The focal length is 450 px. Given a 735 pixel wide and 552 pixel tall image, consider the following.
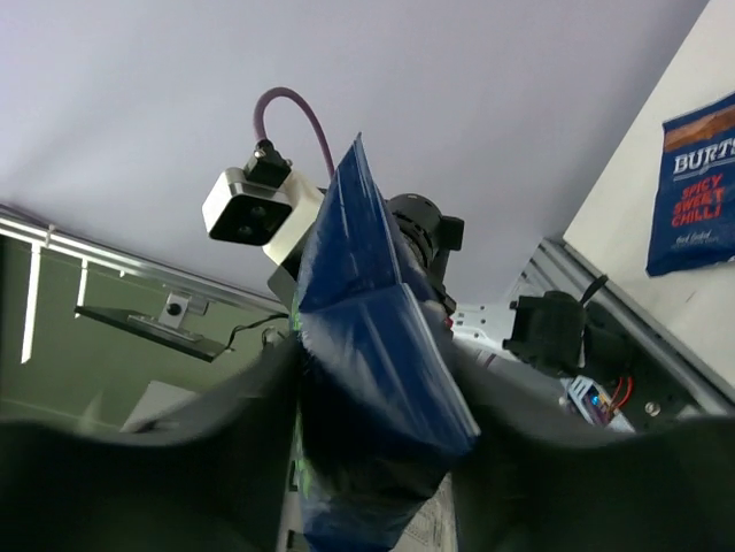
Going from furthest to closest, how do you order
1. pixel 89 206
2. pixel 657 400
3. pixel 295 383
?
pixel 89 206, pixel 657 400, pixel 295 383

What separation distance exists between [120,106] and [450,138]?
517 mm

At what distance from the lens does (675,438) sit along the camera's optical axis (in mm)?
35

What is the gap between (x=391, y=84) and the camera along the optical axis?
67.9 centimetres

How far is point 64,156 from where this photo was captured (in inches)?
28.25

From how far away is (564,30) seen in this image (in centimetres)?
65.0

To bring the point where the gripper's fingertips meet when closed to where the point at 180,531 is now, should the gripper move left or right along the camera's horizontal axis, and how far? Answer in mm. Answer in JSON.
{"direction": "left", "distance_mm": 24}

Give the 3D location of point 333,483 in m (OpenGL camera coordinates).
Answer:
(-0.010, -0.051, -0.112)

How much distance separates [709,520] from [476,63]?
734mm

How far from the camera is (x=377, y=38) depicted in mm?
651

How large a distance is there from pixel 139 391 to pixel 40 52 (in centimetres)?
280.8

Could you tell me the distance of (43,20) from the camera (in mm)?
635

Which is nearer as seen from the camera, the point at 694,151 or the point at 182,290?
the point at 694,151

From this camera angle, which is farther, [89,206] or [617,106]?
[89,206]

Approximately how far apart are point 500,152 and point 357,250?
67.9 centimetres

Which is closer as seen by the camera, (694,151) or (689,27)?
(694,151)

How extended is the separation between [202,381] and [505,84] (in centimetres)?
284.0

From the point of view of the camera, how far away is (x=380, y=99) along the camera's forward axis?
2.257 feet

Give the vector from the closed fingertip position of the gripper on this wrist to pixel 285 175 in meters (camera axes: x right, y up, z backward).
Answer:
(-0.051, 0.084, -0.125)

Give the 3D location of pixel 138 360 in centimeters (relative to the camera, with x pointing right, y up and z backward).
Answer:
(-152.4, -51.8, -291.3)

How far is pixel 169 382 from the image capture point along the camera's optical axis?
9.796ft

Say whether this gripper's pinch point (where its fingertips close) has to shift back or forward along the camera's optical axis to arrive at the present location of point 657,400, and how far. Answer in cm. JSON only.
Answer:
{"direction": "forward", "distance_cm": 32.1}

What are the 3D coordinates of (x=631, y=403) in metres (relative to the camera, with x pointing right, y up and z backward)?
(0.291, -0.137, -0.500)

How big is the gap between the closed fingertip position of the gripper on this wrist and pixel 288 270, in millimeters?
132

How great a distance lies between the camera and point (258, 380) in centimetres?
9.9

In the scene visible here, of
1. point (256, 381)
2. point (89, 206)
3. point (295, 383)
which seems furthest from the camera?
point (89, 206)

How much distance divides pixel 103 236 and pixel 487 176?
0.666m
